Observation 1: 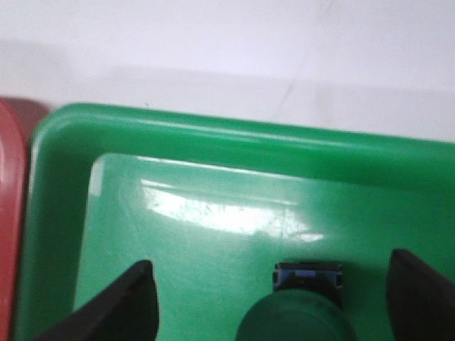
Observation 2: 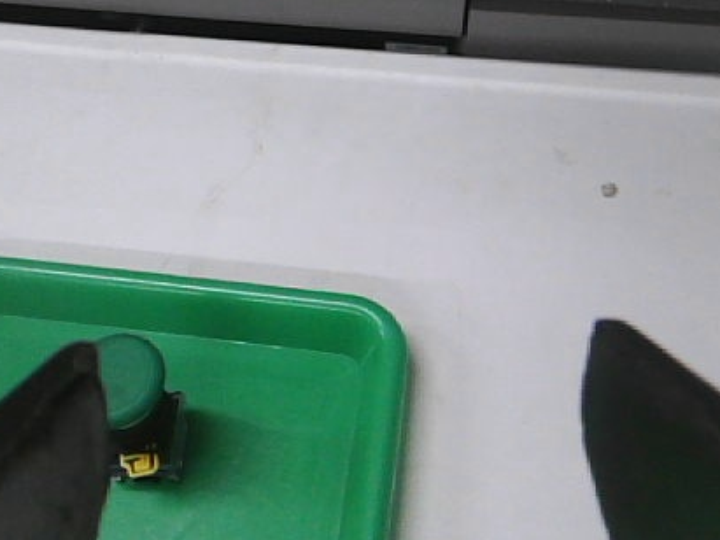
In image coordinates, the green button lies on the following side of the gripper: left.
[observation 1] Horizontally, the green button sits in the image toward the right.
